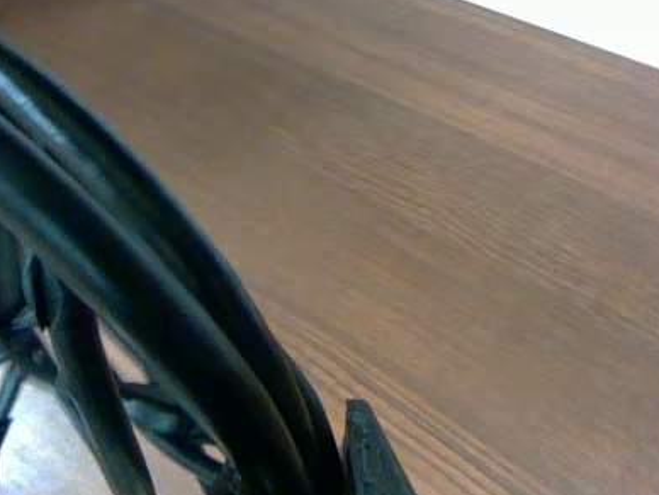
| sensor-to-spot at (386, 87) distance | 55.5 centimeters. |
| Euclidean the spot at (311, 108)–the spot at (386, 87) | 7.8 centimeters. |
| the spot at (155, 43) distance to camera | 62.2 centimeters. |
